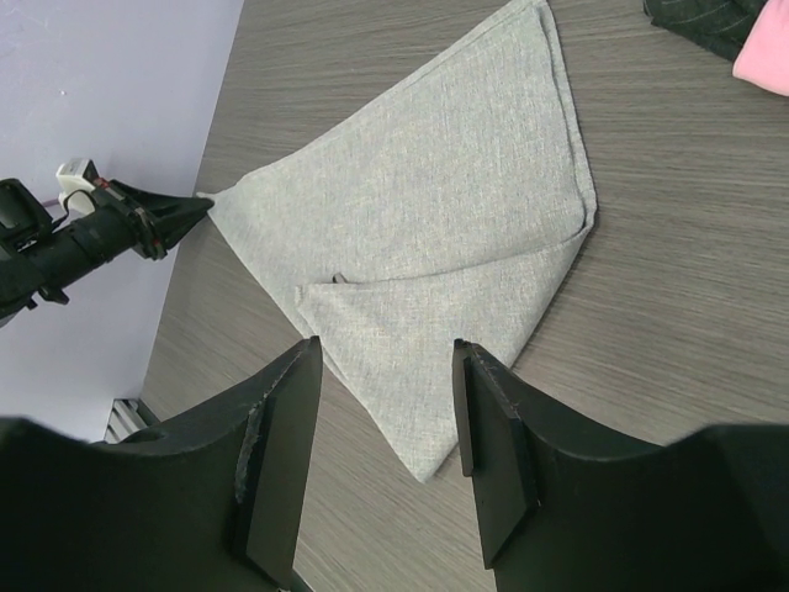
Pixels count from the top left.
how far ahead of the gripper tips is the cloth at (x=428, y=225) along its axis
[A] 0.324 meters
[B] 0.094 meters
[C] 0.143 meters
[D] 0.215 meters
D
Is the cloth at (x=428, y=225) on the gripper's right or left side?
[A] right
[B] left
A
